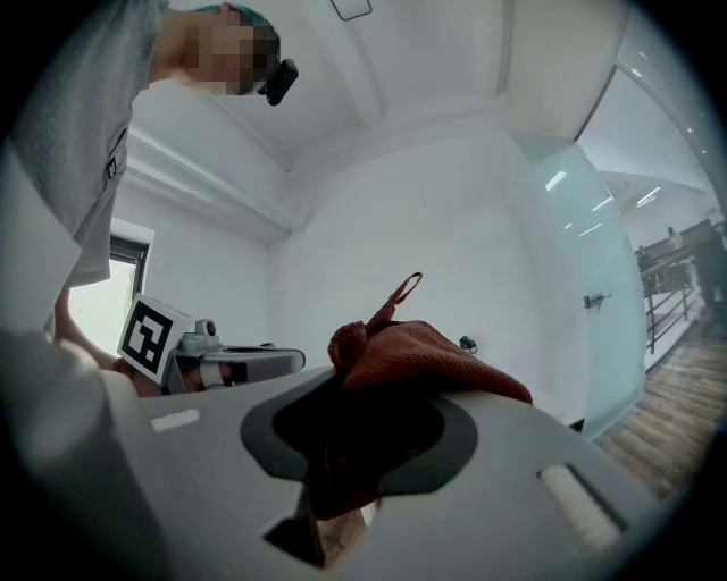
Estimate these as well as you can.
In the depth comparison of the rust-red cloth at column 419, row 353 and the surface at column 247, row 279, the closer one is the rust-red cloth at column 419, row 353.
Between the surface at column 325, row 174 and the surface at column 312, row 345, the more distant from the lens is the surface at column 325, row 174.
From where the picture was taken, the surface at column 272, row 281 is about 1.59 metres away.
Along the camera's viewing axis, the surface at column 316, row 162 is 1.67 metres out.
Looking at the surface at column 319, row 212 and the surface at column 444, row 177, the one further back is the surface at column 319, row 212.
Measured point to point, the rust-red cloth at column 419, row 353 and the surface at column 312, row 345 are 1.40 metres apart.
